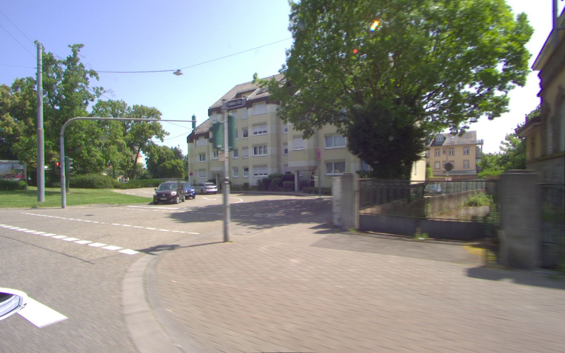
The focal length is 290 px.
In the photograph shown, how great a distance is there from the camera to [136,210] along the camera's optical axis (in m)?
16.6

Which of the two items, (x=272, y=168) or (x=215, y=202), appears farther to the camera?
(x=272, y=168)

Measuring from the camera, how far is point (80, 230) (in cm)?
941

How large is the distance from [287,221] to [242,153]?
3273cm

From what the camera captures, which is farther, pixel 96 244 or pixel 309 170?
pixel 309 170

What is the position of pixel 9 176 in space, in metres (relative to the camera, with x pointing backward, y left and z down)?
(-35.05, 33.16, -0.67)

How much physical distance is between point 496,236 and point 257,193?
27.6 meters

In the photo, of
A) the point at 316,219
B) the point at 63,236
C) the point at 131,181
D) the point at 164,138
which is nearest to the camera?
the point at 63,236

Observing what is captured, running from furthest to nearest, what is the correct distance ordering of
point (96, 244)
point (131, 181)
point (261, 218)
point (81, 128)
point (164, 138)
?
point (164, 138) > point (131, 181) > point (81, 128) > point (261, 218) > point (96, 244)

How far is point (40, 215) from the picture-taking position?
45.5 feet

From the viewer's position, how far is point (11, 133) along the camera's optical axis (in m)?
42.7

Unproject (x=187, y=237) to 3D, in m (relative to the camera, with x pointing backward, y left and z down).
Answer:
(-8.12, 2.68, 1.50)

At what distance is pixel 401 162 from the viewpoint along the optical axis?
1454cm

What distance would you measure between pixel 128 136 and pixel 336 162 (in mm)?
50376

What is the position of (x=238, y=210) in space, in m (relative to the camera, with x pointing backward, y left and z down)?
(-15.61, 2.38, 1.48)

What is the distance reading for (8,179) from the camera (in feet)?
109

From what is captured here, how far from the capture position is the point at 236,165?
43321 mm

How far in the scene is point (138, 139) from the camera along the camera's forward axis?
66659mm

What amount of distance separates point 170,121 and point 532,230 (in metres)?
19.7

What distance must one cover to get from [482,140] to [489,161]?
3924 centimetres

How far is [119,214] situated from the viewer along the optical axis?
14.3 meters

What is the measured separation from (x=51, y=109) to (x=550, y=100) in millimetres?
43806

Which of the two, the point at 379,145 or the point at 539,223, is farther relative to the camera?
the point at 379,145
